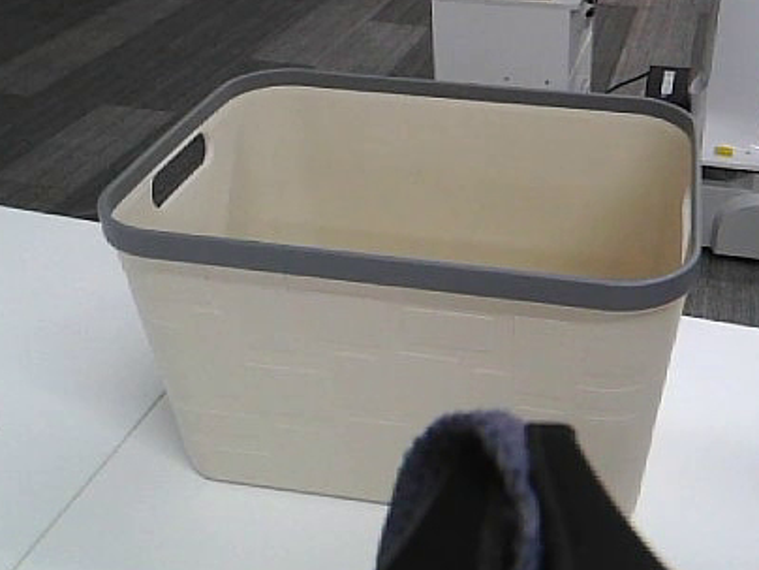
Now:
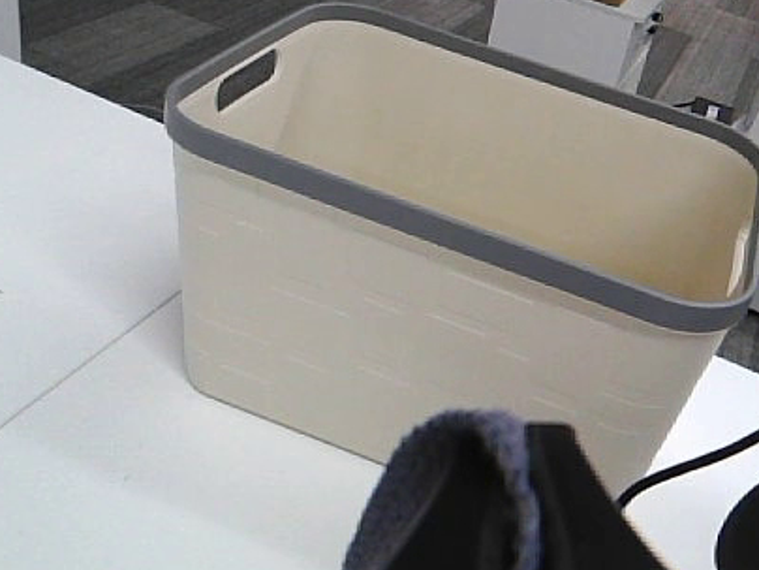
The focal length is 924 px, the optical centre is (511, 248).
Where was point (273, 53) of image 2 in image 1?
[200, 137]
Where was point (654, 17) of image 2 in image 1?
[589, 0]
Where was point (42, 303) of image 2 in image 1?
[40, 430]
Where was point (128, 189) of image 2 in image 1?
[102, 298]
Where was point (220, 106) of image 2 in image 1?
[158, 202]
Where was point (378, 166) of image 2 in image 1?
[333, 218]
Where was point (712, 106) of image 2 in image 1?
[668, 71]
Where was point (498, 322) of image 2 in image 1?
[466, 344]
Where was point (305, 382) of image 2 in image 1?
[302, 445]
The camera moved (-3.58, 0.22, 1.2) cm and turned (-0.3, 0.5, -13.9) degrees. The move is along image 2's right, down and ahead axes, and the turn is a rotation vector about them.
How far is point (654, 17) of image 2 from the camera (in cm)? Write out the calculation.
Match in image 1: (589, 0)
Lens distortion: small
With the camera's turn undone = (589, 0) rotated by (0.3, -0.5, 13.9) degrees = (639, 20)
Parallax in x = 639 − 654 = -15 px
Pixels from centre = 639 − 511 = 128 px
Depth = (focal length × move right − pixels from centre × move ahead) ÷ parallax = (924 × (-3.58) − 128 × 1.2) ÷ (-15) = (-3307.92 − 153.6) ÷ (-15) = -3461.52 ÷ (-15) = 230.8 cm
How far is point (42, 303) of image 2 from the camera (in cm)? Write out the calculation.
Match in image 1: (40, 430)
Lens distortion: small
With the camera's turn undone = (40, 430) rotated by (0.3, -0.5, 13.9) degrees = (1, 306)
Parallax in x = 1 − 42 = -41 px
Pixels from centre = 1 − 511 = -510 px
Depth = (focal length × move right − pixels from centre × move ahead) ÷ parallax = (924 × (-3.58) − (-510) × 1.2) ÷ (-41) = (-3307.92 − (-612)) ÷ (-41) = -2695.92 ÷ (-41) = 65.8 cm
